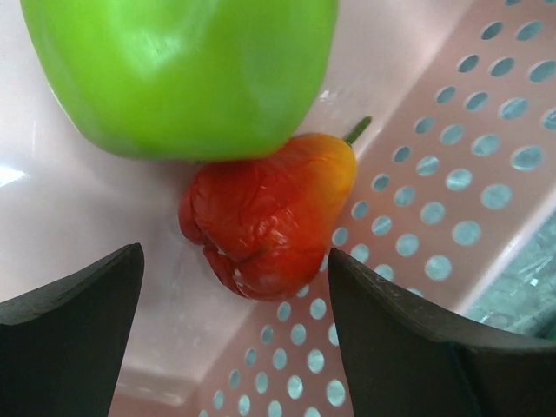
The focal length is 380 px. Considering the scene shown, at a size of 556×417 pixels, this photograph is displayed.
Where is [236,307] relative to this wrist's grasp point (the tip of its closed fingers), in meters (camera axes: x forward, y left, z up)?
(0.045, 0.005, -0.033)

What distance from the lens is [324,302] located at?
0.165 meters

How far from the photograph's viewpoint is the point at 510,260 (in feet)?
0.397

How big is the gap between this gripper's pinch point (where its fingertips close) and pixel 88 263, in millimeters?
66

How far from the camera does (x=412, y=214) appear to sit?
5.89 inches

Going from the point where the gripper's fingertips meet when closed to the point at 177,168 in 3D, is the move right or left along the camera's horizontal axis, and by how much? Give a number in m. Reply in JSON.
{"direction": "left", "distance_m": 0.025}

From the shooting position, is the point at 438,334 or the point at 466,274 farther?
the point at 466,274

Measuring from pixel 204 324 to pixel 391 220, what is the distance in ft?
0.346

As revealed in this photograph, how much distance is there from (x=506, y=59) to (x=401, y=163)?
0.173 ft

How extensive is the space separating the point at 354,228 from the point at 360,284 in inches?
2.50

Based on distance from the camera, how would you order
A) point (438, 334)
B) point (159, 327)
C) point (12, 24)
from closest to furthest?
point (438, 334) → point (12, 24) → point (159, 327)

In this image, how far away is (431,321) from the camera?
8.0 cm

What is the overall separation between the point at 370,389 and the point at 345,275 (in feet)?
0.118

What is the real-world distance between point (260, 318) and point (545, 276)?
22.6 cm

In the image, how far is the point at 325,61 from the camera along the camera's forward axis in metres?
0.092

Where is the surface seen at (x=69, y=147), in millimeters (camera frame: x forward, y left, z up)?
(135, 78, 23)

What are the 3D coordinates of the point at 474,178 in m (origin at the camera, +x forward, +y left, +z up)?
(0.136, -0.069, 0.011)

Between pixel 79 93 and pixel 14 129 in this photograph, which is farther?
pixel 14 129

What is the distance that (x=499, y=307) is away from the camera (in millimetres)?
283

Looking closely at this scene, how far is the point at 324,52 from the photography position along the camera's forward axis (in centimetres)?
8.9

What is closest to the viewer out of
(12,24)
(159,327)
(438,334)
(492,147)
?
(438,334)

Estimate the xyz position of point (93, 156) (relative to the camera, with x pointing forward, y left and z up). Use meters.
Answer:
(0.140, 0.071, 0.020)

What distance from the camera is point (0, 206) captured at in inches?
5.30

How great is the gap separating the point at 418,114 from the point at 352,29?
0.046m

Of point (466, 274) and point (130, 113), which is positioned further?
point (466, 274)

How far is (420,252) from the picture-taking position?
5.51 inches

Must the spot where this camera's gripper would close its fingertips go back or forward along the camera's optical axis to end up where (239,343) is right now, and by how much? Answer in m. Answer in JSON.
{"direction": "forward", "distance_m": 0.046}
